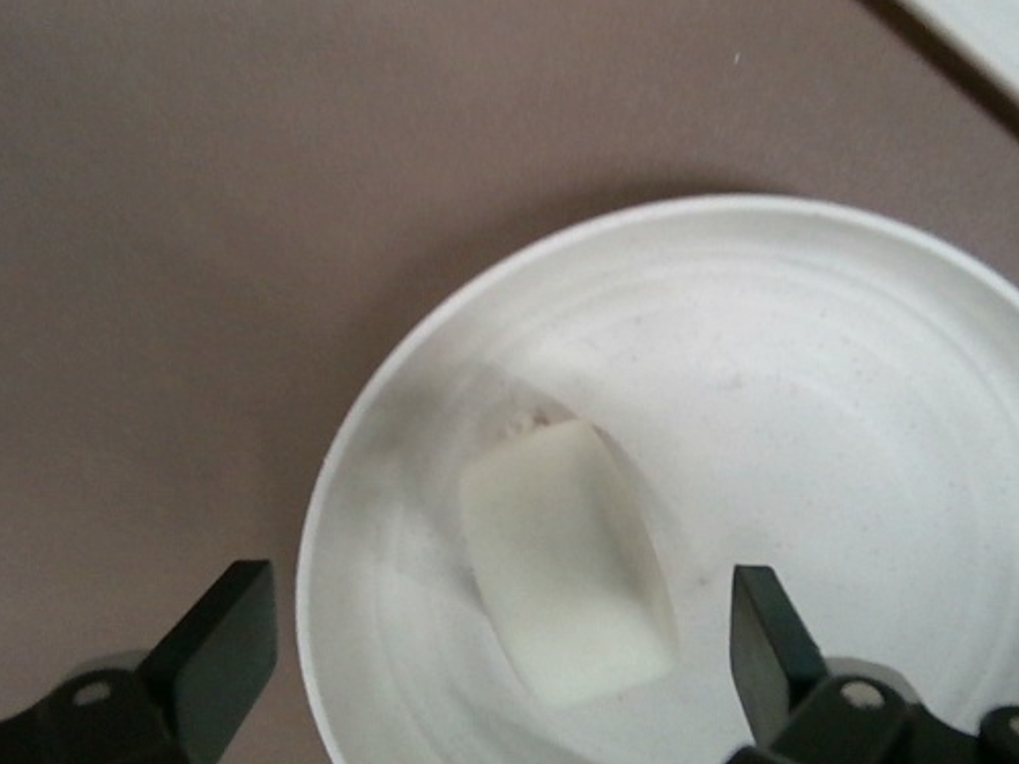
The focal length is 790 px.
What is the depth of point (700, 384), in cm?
19.5
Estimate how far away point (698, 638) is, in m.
0.208
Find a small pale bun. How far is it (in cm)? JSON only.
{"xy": [567, 563], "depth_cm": 16.2}
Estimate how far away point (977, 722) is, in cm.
20.4
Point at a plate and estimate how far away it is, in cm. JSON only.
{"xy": [875, 428], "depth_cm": 19.6}
